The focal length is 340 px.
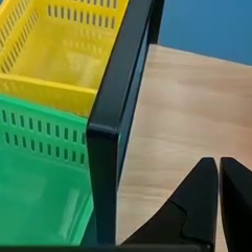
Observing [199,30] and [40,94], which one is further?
[199,30]

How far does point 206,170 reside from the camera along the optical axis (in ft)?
0.298

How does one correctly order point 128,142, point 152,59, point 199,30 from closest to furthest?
point 128,142 < point 152,59 < point 199,30

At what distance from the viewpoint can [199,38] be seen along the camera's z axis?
41.1 centimetres

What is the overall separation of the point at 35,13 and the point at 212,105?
0.717 feet

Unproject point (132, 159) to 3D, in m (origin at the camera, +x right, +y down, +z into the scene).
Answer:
(0.006, 0.025, 0.259)

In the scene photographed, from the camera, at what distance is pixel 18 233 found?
266 millimetres

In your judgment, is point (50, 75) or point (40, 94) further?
point (50, 75)

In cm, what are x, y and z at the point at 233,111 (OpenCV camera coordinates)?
(9.5, -1.3, 29.2)

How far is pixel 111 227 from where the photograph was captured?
184 mm

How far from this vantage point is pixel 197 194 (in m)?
0.078

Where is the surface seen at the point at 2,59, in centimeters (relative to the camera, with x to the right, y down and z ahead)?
(-10.8, -6.0, 33.1)

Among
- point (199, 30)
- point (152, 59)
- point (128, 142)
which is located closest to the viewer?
point (128, 142)

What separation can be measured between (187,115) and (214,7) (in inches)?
9.35

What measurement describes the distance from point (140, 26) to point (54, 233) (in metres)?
0.179

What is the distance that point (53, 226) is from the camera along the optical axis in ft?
0.884

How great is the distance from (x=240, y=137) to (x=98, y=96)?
0.186 m

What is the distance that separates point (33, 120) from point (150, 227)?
0.732 ft

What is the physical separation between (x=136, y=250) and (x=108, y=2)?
36.9cm

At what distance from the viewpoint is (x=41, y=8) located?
0.391m

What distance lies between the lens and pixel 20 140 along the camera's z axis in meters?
0.296

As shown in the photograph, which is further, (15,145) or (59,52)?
(59,52)

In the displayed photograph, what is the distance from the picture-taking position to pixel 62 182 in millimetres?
291
